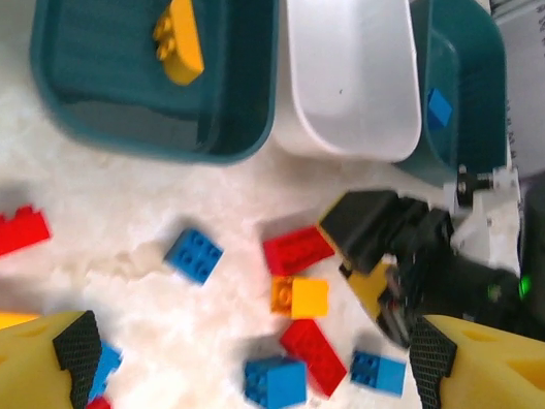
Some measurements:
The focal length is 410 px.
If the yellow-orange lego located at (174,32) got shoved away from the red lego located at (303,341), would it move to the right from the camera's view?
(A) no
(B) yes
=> (A) no
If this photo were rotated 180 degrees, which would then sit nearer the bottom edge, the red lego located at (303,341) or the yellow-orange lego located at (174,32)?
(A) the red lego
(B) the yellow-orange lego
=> (B) the yellow-orange lego
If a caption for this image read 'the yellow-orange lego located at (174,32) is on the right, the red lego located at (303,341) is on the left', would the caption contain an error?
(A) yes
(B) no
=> (A) yes
